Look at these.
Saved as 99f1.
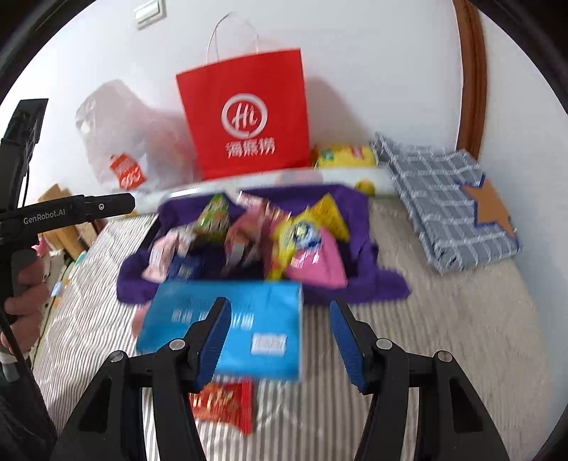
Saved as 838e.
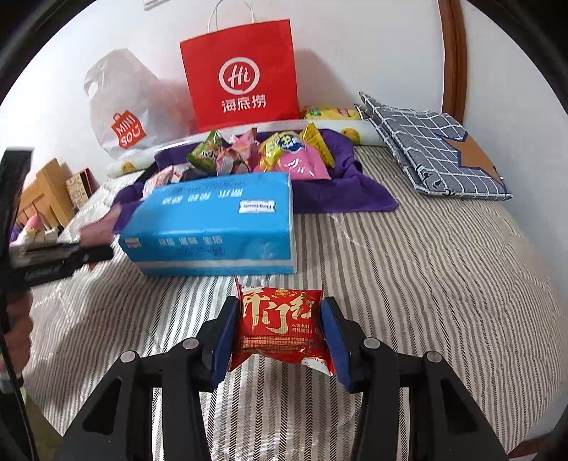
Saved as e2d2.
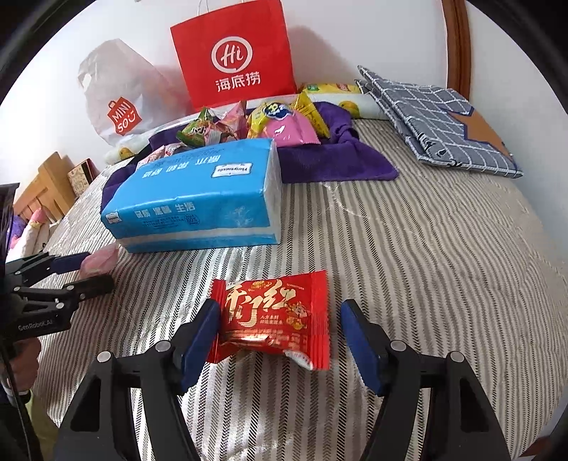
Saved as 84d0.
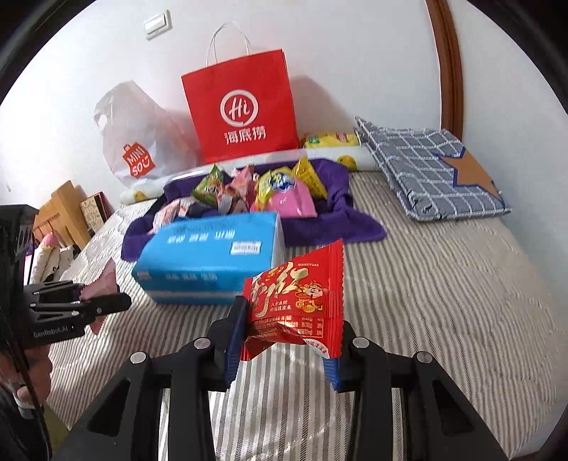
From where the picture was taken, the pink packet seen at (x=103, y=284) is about 0.149 m away.
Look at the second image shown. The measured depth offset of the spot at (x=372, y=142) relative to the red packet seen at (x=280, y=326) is 0.265 m.
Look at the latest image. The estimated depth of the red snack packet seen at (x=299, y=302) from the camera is 0.084 m.
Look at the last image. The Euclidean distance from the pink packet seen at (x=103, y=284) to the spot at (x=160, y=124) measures 0.423 m.
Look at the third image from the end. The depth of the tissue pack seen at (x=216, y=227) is 0.149 m.
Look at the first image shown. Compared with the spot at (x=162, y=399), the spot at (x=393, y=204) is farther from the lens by 0.314 m.
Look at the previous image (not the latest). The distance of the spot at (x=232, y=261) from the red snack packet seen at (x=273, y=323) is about 0.074 m.
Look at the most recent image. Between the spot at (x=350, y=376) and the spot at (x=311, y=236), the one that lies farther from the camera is the spot at (x=311, y=236).
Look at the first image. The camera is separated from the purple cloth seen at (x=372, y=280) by 0.211 m.
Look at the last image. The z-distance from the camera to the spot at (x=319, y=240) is 0.257 m.
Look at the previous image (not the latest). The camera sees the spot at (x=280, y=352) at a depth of 0.096 m.
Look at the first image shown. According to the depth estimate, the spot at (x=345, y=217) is 0.304 m from the camera.
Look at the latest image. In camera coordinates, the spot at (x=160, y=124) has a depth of 0.396 m.
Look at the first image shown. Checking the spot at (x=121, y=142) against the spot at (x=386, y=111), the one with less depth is the spot at (x=121, y=142).
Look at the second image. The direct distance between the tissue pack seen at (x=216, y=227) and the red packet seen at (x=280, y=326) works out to 0.084 m.
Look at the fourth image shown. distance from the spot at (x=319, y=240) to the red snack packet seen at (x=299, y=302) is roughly 0.179 m
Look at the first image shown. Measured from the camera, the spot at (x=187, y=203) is 0.378 m away.
